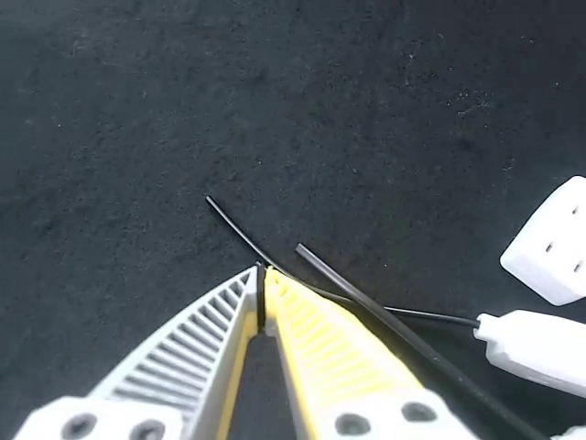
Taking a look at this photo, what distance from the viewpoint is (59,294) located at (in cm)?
18.6

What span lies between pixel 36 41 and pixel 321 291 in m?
0.215

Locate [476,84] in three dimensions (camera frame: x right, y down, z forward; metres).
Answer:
(0.099, -0.067, 0.215)

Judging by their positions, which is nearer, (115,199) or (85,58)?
(115,199)

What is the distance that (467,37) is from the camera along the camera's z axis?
22.7 cm

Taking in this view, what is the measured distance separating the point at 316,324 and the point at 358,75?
15.6cm

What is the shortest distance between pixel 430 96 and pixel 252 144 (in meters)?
0.095

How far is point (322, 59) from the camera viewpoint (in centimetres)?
22.6

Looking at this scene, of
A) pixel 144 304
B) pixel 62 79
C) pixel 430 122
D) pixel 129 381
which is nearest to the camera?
pixel 129 381

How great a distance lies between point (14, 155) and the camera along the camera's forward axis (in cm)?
21.3

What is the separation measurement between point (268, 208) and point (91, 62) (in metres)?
0.134

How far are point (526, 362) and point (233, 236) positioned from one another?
125 millimetres

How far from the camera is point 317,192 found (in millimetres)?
197

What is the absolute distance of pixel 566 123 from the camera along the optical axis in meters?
0.205

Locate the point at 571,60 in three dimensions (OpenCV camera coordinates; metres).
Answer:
(0.152, -0.082, 0.219)

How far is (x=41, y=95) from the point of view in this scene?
0.739ft

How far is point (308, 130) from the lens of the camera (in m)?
0.210

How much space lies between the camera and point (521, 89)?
0.213 metres

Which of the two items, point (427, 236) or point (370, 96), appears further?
point (370, 96)

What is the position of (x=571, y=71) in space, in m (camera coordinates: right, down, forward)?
(0.150, -0.075, 0.216)

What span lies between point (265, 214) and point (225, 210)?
0.74 inches

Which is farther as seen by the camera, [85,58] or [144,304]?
[85,58]

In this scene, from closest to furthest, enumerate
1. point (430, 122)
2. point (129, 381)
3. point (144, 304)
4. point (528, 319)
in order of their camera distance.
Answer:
point (129, 381) → point (528, 319) → point (144, 304) → point (430, 122)
